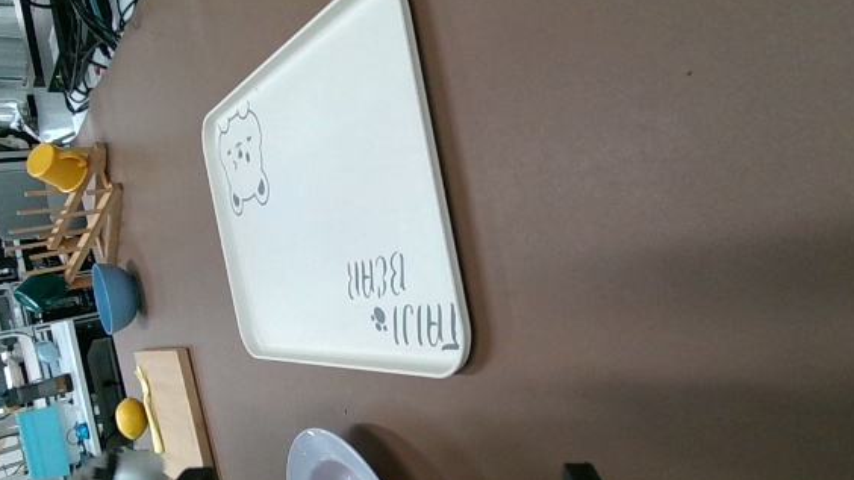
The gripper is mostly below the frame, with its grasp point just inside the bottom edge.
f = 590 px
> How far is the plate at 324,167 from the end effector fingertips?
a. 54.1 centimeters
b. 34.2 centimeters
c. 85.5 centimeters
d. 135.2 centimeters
b
